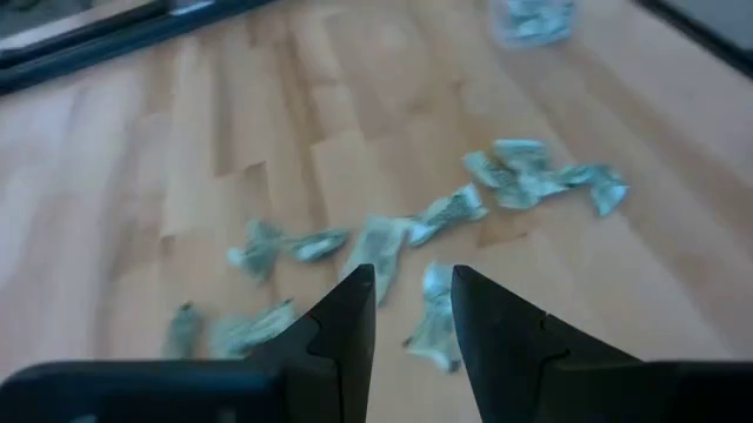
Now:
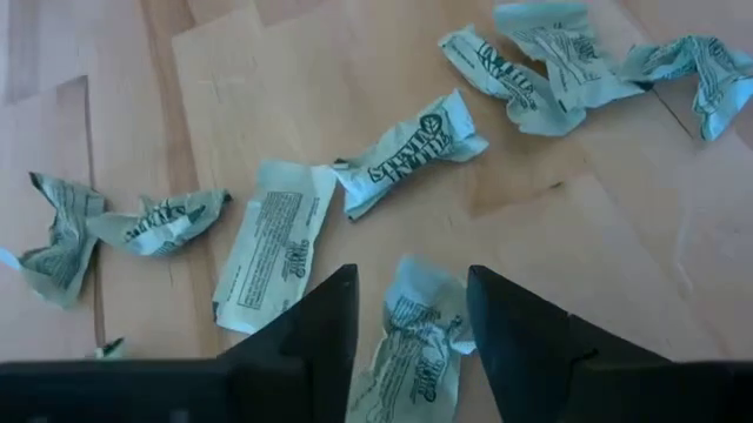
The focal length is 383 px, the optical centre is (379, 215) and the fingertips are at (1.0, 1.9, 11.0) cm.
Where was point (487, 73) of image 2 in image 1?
[488, 175]
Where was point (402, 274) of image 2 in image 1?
[431, 271]
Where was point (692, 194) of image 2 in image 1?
[592, 242]
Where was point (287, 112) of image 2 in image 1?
[378, 189]
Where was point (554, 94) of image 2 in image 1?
[523, 188]
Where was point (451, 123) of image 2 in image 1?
[468, 200]
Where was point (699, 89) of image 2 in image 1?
[595, 190]
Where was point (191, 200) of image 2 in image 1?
[330, 232]
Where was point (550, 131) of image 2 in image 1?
[519, 206]
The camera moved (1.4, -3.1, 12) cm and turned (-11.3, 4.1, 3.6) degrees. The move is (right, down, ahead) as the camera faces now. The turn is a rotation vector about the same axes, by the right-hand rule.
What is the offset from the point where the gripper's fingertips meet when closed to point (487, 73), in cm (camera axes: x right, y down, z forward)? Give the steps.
In image 1: (488, 175)
Lens distortion: small
Corrected for the turn = (488, 175) rotated by (11.3, -4.1, -3.6) degrees = (458, 91)
Parallax in x = 458 − 487 = -29 px
Pixels from centre = 458 − 379 = 79 px
Depth = (focal length × move right − pixels from centre × move ahead) / parallax = (383 × 1.4 − 79 × 12) / (-29) = (536.2 − 948) / (-29) = -411.8 / (-29) = 14.2 cm
Right of the camera = (x − centre x) × depth / focal length = (487 − 379) × 14.2 / 383 = 4.0 cm
Down from the camera = (y − centre y) × depth / focal length = (73 − 215) × 14.2 / 383 = -5.3 cm
Offset = (right, down, depth) − fingertips = (4.0, -5.3, 14.2) − (1.0, 1.9, 11.0) = (3.0, -7.2, 3.2) cm
Between the fingers? no
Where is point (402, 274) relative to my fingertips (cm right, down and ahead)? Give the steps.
In image 1: (431, 271)
Lens distortion: small
Corrected for the turn = (431, 271) rotated by (11.3, -4.1, -3.6) degrees = (404, 192)
Parallax in y = 192 − 274 = -82 px
Pixels from centre = 192 − 215 = -23 px
Depth = (focal length × move down − pixels from centre × move ahead) / parallax = (383 × (-3.1) − (-23) × 12) / (-82) = (-1187.3 − (-276)) / (-82) = -911.3 / (-82) = 11.1 cm
Right of the camera = (x − centre x) × depth / focal length = (402 − 379) × 11.1 / 383 = 0.7 cm
Down from the camera = (y − centre y) × depth / focal length = (274 − 215) × 11.1 / 383 = 1.7 cm
Offset = (right, down, depth) − fingertips = (0.7, 1.7, 11.1) − (1.0, 1.9, 11.0) = (-0.3, -0.2, 0.1) cm
Between the fingers? yes
